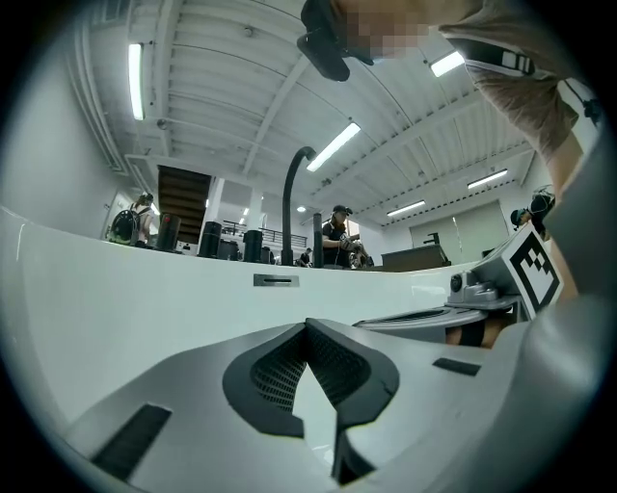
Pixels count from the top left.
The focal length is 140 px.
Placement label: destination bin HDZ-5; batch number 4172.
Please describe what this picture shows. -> A fisheye view from a gripper with dark, textured fingertips shows the inside of a white basin, with a dark arched faucet, several people and a bright, white-ceilinged room beyond it.
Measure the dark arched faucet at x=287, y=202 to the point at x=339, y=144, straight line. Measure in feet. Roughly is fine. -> 7 feet
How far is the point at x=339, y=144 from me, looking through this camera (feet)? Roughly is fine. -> 6 feet
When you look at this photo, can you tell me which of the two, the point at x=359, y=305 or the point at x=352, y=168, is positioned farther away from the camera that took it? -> the point at x=352, y=168
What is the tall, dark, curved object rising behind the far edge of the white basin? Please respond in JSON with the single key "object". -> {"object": "faucet"}
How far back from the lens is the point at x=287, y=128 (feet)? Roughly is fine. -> 6 feet
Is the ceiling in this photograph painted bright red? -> No, it is whitish.
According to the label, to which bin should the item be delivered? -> The item should be delivered to bin HDZ-5.
